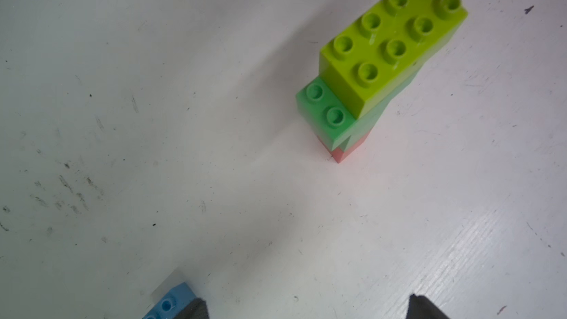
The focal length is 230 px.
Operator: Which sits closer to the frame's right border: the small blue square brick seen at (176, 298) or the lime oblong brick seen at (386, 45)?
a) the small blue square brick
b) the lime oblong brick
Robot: b
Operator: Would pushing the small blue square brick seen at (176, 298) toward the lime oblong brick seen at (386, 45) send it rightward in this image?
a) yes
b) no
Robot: a
